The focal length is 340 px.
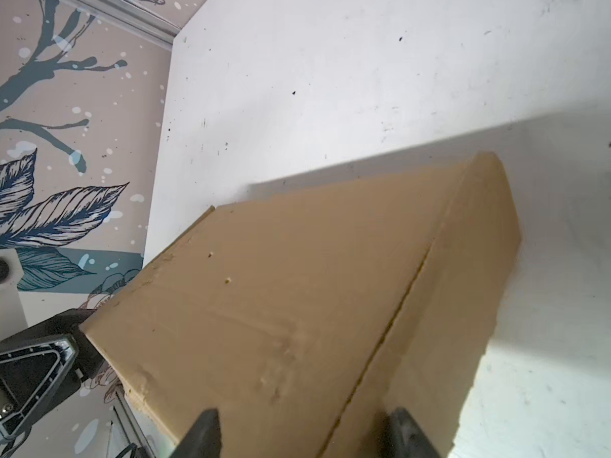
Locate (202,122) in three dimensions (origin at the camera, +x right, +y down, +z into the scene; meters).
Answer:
(-0.161, -0.157, 0.537)

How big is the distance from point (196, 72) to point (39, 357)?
0.478 m

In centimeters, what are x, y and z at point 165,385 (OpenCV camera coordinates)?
(-5.9, 6.2, 14.2)

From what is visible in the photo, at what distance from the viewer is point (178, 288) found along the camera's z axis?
0.223 meters

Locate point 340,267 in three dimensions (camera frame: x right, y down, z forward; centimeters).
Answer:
(1.5, 1.6, 14.7)

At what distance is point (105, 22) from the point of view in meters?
0.698

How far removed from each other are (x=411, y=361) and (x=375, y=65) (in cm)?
22.7

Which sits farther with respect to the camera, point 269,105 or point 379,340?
point 269,105

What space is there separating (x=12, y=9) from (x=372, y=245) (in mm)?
810

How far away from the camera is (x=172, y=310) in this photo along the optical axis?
0.199 metres

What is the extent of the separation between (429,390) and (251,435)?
0.061m

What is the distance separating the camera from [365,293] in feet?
0.413

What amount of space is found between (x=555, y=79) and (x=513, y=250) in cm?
8.3

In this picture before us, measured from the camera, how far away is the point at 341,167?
0.285 meters

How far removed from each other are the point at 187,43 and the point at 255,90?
0.335 m

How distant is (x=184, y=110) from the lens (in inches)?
24.25

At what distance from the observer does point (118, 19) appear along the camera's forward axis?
0.700 metres

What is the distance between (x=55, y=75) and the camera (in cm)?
65.2

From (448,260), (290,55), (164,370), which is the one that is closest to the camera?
(448,260)

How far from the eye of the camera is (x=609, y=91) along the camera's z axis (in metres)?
0.155

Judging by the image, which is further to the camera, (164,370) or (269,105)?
(269,105)

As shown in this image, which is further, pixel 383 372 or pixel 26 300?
pixel 26 300

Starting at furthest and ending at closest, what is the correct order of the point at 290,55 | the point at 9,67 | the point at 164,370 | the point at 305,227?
the point at 9,67, the point at 290,55, the point at 305,227, the point at 164,370
